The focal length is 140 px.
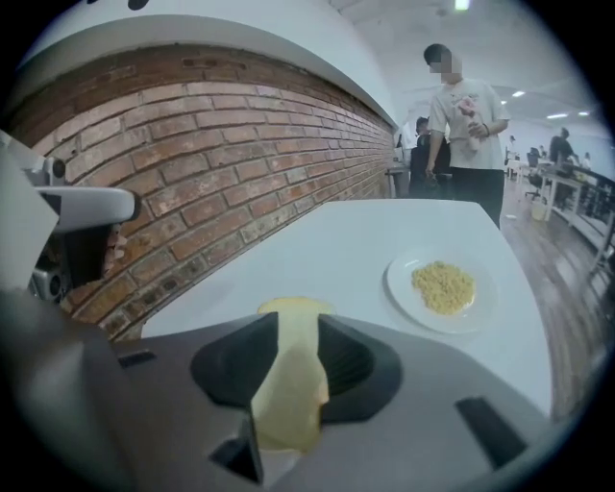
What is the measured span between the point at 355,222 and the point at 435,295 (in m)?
0.275

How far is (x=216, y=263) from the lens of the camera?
0.350 metres

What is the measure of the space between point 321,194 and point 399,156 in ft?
7.146

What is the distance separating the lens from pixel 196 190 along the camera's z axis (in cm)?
29.1

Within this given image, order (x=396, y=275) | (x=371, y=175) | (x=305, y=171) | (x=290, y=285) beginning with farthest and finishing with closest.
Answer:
(x=371, y=175), (x=305, y=171), (x=290, y=285), (x=396, y=275)

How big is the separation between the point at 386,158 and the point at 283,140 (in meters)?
1.582

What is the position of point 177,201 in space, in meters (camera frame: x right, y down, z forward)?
(-0.293, -0.101, 0.262)

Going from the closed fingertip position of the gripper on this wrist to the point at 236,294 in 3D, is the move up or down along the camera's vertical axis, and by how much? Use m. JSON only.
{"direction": "down", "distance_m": 0.037}

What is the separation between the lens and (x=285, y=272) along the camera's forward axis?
0.871ft

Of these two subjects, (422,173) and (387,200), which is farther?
(422,173)

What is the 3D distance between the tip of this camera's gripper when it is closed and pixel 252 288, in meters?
0.169

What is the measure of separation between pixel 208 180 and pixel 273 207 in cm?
21.1

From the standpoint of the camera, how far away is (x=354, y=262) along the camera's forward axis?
0.232 meters

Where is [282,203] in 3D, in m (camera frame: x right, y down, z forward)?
(-0.076, -0.145, 0.486)

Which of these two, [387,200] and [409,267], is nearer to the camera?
[409,267]

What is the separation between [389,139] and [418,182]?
3.003 feet

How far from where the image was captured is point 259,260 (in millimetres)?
333

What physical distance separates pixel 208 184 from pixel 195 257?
0.184 m

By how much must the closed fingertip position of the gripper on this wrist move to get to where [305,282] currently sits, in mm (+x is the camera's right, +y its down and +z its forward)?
(7, 7, 119)

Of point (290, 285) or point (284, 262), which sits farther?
point (284, 262)

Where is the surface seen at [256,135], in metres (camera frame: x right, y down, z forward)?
(-0.151, -0.341, 0.373)

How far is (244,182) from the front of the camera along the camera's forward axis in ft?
1.240

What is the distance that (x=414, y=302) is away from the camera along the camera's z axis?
131 mm

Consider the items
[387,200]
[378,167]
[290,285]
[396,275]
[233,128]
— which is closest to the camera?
[396,275]

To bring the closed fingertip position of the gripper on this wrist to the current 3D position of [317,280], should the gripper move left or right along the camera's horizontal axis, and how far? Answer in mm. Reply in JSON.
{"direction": "right", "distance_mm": 26}

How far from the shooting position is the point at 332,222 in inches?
16.36

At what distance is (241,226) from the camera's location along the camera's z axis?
39.0 centimetres
